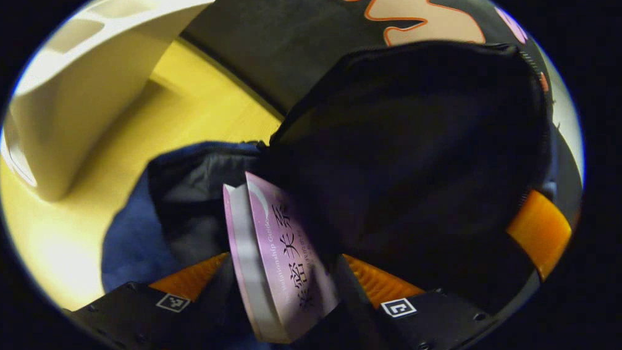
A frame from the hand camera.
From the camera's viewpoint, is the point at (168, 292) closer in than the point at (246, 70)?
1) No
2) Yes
2
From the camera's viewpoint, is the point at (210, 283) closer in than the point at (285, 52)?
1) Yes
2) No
1
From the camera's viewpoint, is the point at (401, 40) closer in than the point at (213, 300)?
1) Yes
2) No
2
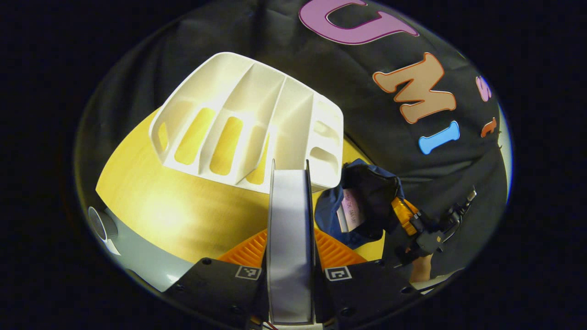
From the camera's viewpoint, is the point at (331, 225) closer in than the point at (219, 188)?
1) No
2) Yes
1
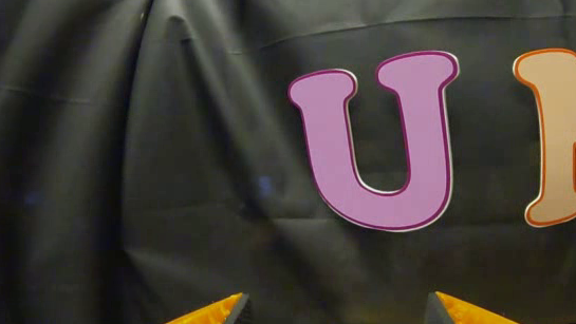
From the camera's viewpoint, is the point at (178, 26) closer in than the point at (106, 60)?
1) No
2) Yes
1
